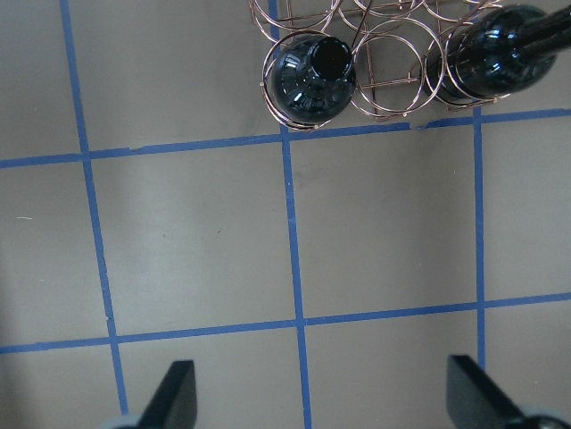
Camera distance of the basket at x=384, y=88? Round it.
20 in.
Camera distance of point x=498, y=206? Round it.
21 in.
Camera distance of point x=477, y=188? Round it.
20 in.
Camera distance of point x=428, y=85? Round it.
18 in.
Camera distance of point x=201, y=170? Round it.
20 in.
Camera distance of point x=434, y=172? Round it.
20 in.
